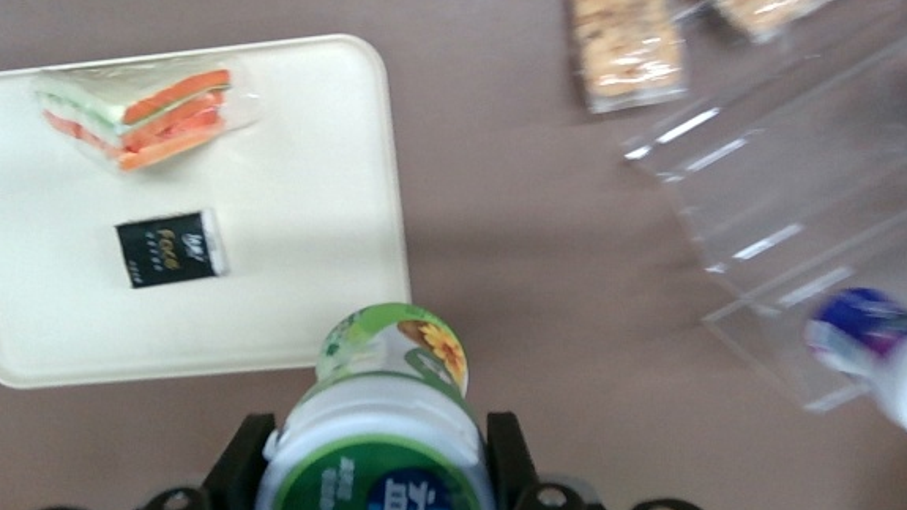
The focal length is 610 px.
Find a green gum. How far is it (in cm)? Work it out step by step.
Location: (377, 488)
Endpoints: (264, 453), (483, 453)
Size in the image = 483 - 264 = 219 px
True size ≈ 4.9 cm
Depth = focal length · true size / size in the image = 610 · 4.9 / 219 = 13.6 cm
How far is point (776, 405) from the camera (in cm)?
52.6
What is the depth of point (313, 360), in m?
0.528
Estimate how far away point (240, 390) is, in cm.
53.9
